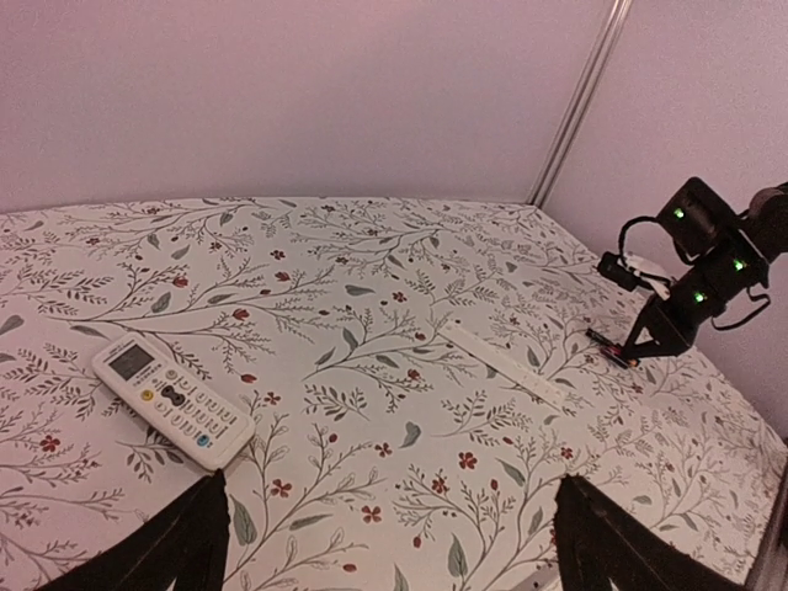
What distance lies between the long white strip at (474,345) and the tips of the gripper? Give it in centimeters. Leave out the unit.
34.1
The small white remote at (209,427), relative to the gripper: left side or right side?
left
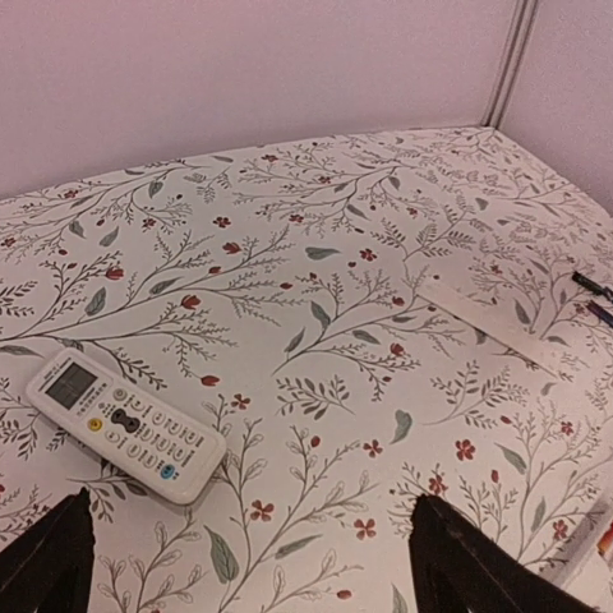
What distance lies between the small white remote at (156,443) and the tips of the gripper? Give it in centimeters. Leave out the unit.
15.4
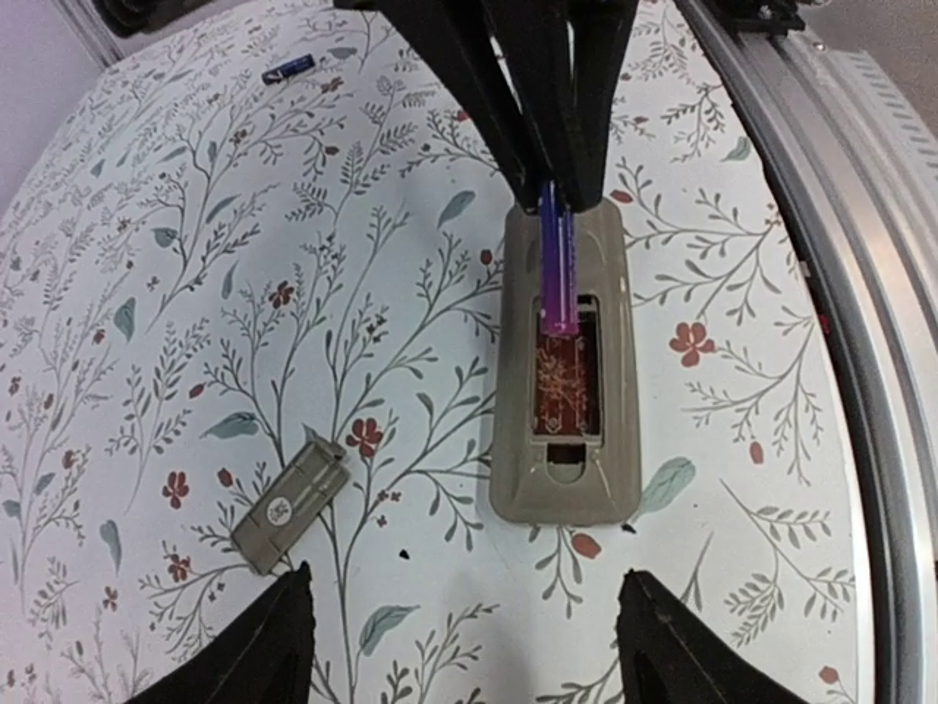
What distance lies between the purple battery at (559,267) and the tips of the gripper? Give it in centimeters. Leave out the unit.
8.5
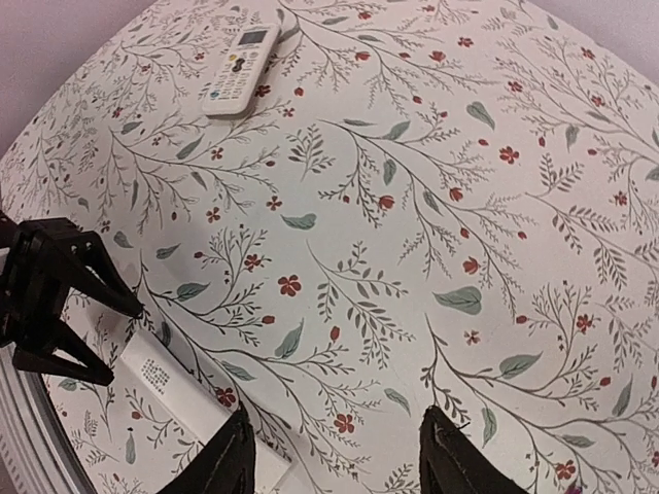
What distance lies between the long white plastic remote control at (230,95) and the tips of the gripper? Give it in centimeters. Leave out the unit.
29.6
